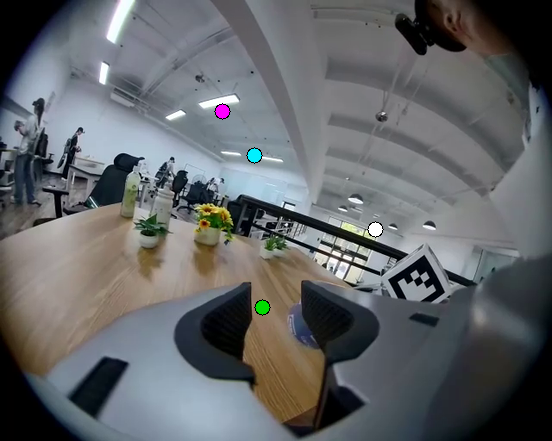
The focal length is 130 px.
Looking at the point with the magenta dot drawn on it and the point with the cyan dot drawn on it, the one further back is the point with the cyan dot drawn on it.
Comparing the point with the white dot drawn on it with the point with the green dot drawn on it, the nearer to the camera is the point with the green dot drawn on it.
